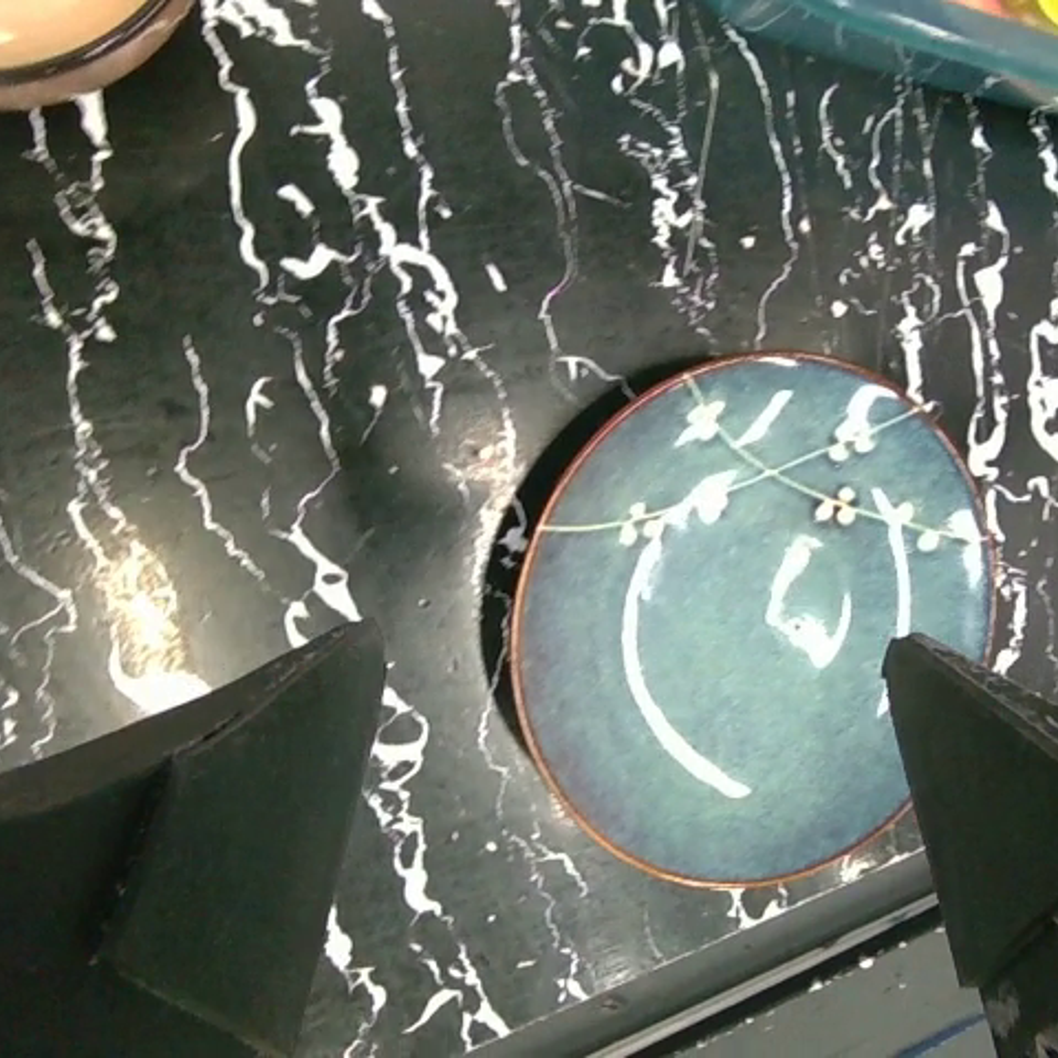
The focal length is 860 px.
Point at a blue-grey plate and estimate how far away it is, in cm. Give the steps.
Position in the image: (748, 618)
Endpoints: (618, 856), (873, 380)
Apparent size = √((873 - 618)² + (856 - 380)²) = 540 px
Physical size ≈ 20.7 cm
Depth = focal length · physical size / apparent size = 860 · 20.7 / 540 = 33.0 cm
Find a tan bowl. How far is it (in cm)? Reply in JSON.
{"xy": [31, 45], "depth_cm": 20.1}
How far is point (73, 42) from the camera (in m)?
0.20
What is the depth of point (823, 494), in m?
0.35
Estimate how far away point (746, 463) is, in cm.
33.8
